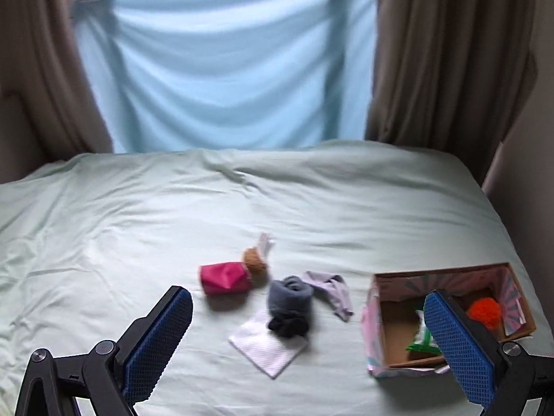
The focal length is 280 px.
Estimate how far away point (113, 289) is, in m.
0.520
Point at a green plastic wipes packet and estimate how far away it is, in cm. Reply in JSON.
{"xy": [425, 342], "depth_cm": 42.9}
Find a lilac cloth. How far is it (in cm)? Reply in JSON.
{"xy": [330, 284], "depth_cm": 56.1}
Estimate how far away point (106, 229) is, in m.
0.646
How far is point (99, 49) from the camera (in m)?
0.766
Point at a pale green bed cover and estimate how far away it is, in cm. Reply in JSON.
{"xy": [83, 212], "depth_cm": 68.7}
